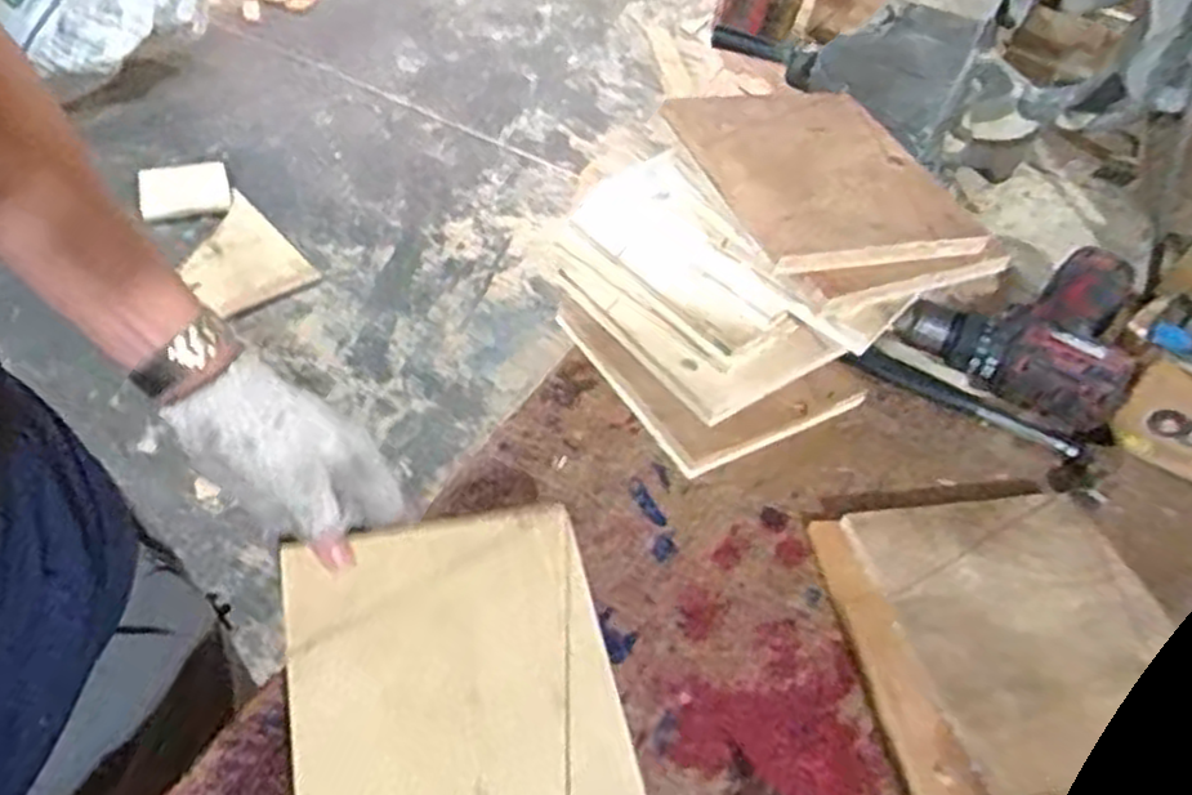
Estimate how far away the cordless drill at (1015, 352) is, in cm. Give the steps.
Endpoints: (895, 324), (1111, 324)
Physical size ≈ 17.0 cm
Size in the image = 1111 − 895 = 216 px
Focal length ≈ 900 px
Depth = focal length × physical size ÷ size in the image = 900 × 17.0 ÷ 216 = 70.8 cm
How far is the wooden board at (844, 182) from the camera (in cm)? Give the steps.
Endpoints: (663, 107), (988, 241)
Physical size ≈ 24.7 cm
Size in the image = √((988 − 663)² + (241 − 107)²) = 352 px
Depth = focal length × physical size ÷ size in the image = 900 × 24.7 ÷ 352 = 63.2 cm
